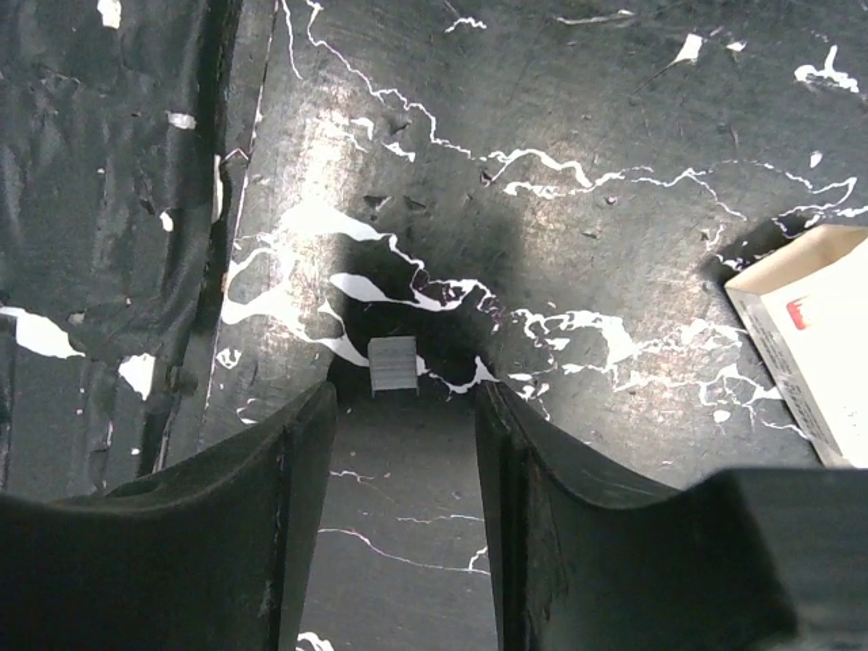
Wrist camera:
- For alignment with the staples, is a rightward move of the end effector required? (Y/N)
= Y.
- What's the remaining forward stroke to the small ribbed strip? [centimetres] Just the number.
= 0.6
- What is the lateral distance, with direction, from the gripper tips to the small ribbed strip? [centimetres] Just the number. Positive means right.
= -0.3
